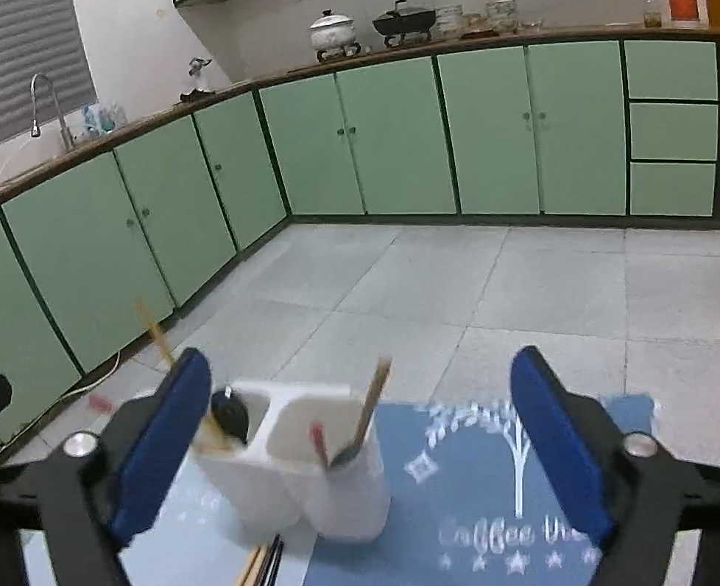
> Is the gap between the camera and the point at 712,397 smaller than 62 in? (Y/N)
Y.
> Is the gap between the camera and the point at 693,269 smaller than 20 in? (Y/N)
N.
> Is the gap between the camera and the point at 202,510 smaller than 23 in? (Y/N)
Y.
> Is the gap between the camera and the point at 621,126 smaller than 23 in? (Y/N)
N.
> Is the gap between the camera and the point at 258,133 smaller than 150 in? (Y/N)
Y.
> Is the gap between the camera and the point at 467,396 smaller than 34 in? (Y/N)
N.
